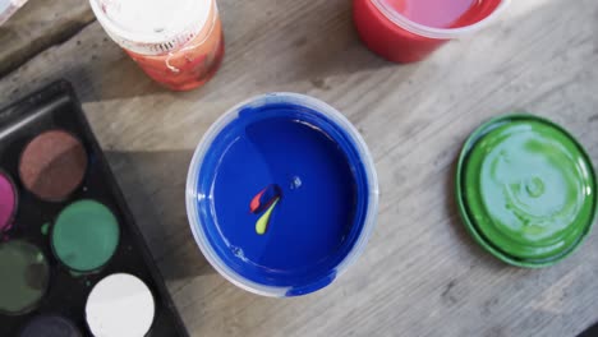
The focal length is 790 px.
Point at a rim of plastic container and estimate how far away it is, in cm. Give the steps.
Location: (196, 176)
Opposite edges: (196, 240), (359, 135)
Size in pixels = √((359 − 196)² + (240 − 135)²) = 194 px
Physical size ≈ 6.8 cm
Depth = focal length × physical size ÷ size in pixels = 790 × 6.8 ÷ 194 = 27.7 cm
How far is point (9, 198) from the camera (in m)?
0.286
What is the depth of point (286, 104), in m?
0.284
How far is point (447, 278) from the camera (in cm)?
29.2
